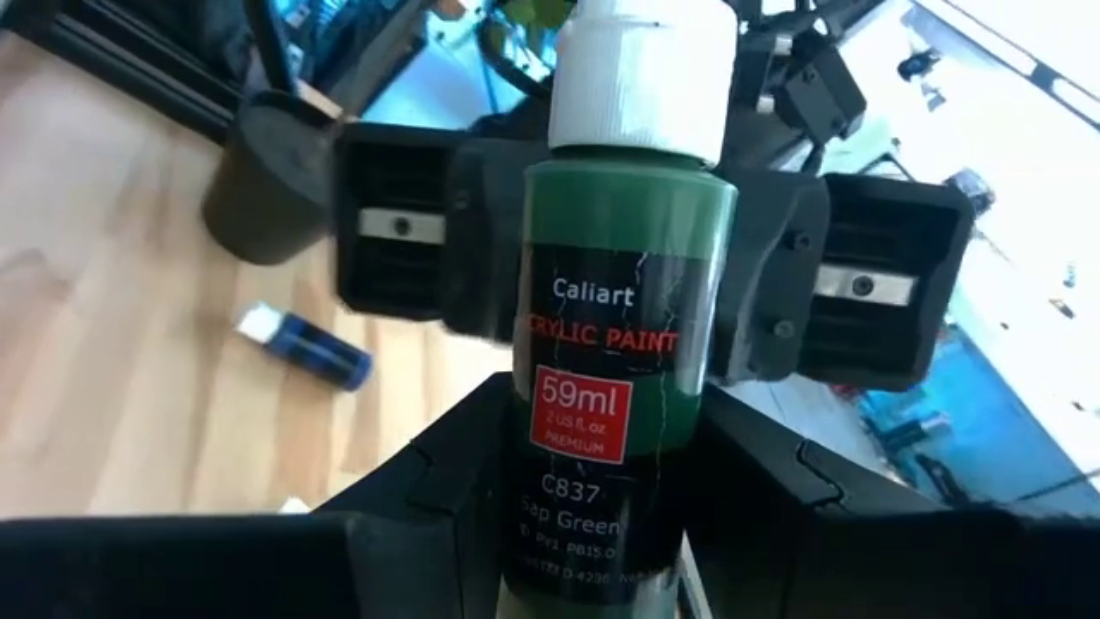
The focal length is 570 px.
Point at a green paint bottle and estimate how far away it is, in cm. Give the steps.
Pixel: (614, 327)
Endpoints: (517, 302), (713, 316)
Size in the image = sqrt((713 - 517)^2 + (316 - 302)^2) = 196 px
Physical size: about 2.9 cm
Depth = focal length * physical size / size in the image = 570 * 2.9 / 196 = 8.4 cm
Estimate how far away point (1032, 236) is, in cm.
359.8
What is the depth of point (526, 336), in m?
0.085
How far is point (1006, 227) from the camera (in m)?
3.672
